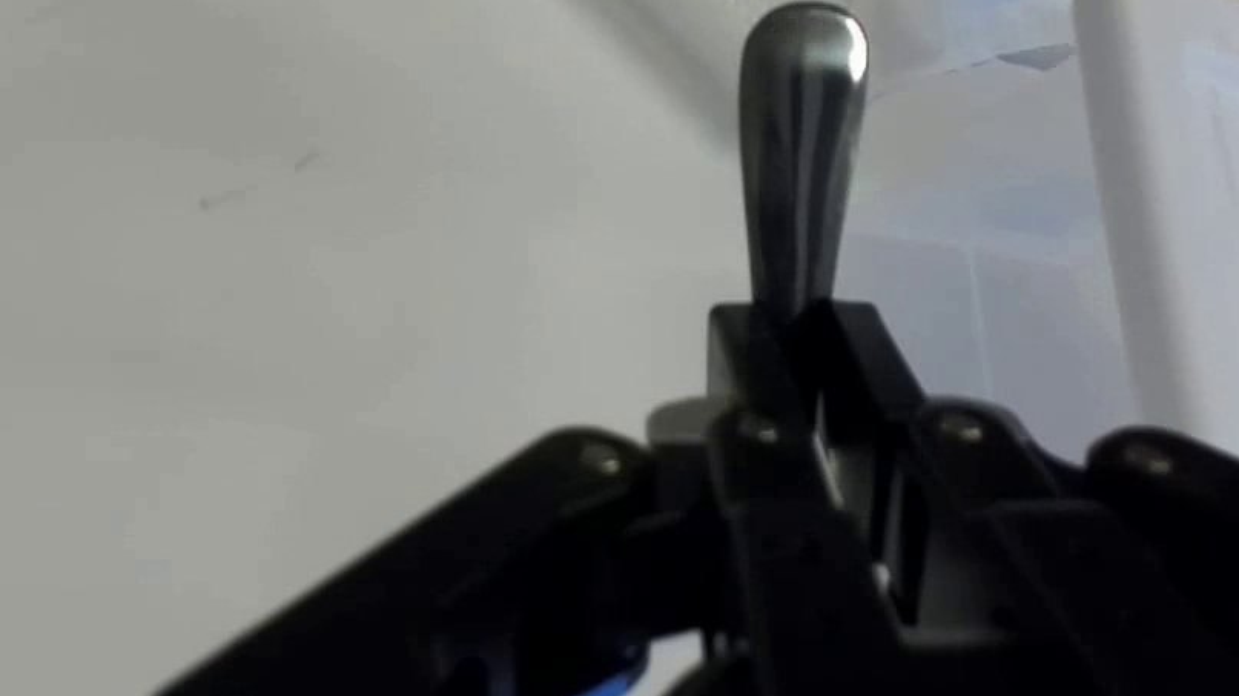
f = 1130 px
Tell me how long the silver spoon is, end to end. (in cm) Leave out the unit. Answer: 4.8
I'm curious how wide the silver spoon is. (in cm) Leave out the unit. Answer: 1.7
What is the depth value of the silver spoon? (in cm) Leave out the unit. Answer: 16.6
